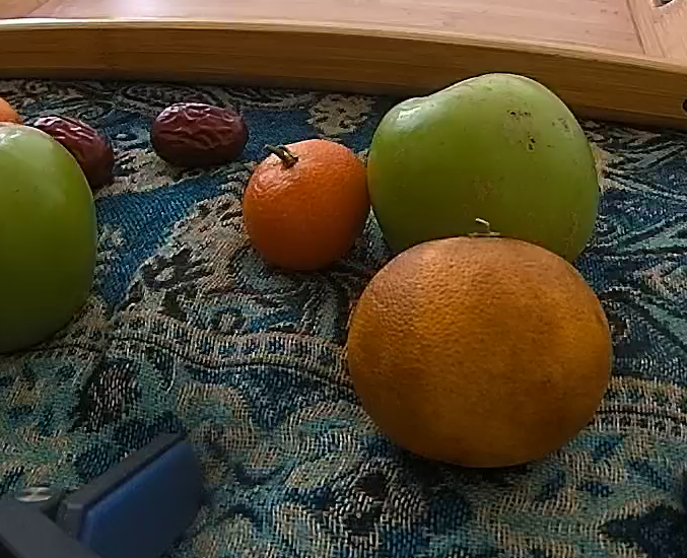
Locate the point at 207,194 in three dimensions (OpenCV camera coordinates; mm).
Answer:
(-40, -24, 218)

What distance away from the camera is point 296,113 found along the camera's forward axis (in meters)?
0.26

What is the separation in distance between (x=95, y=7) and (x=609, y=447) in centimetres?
31.1

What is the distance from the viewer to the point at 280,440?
15.1 cm

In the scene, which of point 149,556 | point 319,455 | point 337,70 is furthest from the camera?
point 337,70

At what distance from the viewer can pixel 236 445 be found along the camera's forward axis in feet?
0.50

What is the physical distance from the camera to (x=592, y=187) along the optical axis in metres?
0.17

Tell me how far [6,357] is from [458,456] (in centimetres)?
11.1

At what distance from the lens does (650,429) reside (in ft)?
0.48

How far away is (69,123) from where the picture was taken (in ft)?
0.73

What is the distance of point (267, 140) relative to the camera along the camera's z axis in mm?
246

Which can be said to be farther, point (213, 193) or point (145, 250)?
point (213, 193)

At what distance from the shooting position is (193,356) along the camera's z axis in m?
0.17

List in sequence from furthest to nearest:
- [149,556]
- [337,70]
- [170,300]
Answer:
[337,70] > [170,300] > [149,556]

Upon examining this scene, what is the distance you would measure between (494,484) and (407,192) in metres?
0.07

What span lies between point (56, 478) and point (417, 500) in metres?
0.07

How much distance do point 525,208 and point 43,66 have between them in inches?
8.65

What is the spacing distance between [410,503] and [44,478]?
0.07 m

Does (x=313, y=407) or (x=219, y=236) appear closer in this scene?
(x=313, y=407)

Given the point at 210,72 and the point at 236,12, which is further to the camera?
the point at 236,12

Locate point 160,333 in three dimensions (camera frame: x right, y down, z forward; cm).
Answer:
(-4.3, 1.2, 17.3)

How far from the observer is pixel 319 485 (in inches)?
5.57

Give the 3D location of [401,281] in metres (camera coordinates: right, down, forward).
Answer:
(0.010, 0.000, 0.133)
